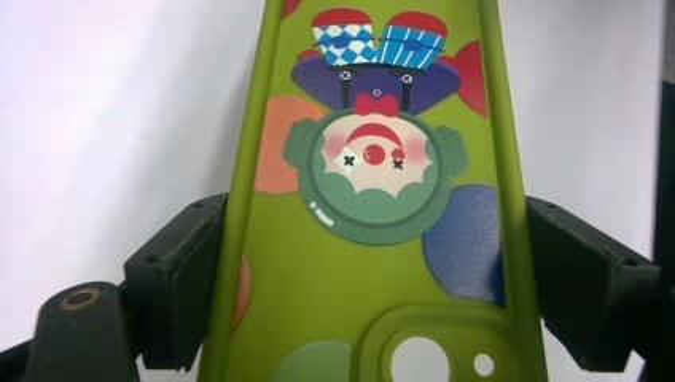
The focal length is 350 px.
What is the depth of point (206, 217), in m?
0.076
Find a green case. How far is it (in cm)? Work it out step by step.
Pixel: (376, 277)
Endpoints: (231, 191), (522, 191)
Size in the image = 522 - 231 = 291 px
Actual size ≈ 6.8 cm
Distance from the camera = focal length * actual size / size in the image = 350 * 6.8 / 291 = 8.2 cm
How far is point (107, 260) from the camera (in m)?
0.160
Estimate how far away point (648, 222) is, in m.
0.172
